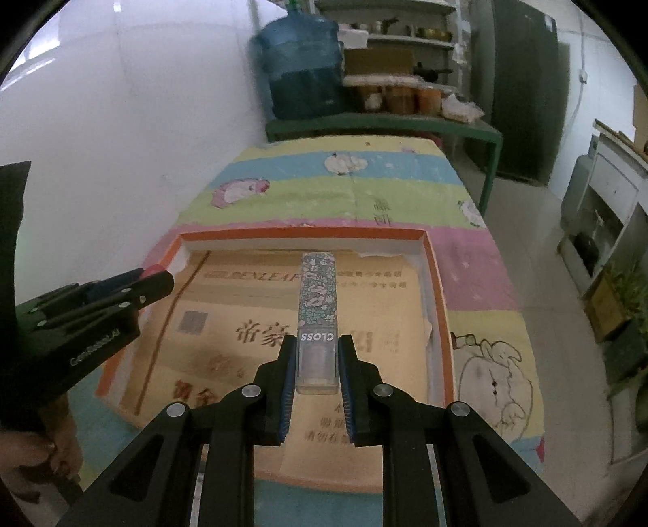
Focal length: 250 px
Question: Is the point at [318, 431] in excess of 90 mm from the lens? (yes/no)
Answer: Yes.

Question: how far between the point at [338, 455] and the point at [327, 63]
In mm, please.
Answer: Roughly 922 mm.

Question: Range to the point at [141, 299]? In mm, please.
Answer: Roughly 135 mm.

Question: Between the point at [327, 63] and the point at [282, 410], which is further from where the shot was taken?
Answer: The point at [327, 63].

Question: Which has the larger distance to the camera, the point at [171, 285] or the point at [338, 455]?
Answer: The point at [171, 285].

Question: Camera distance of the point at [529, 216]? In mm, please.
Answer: Roughly 1089 mm.

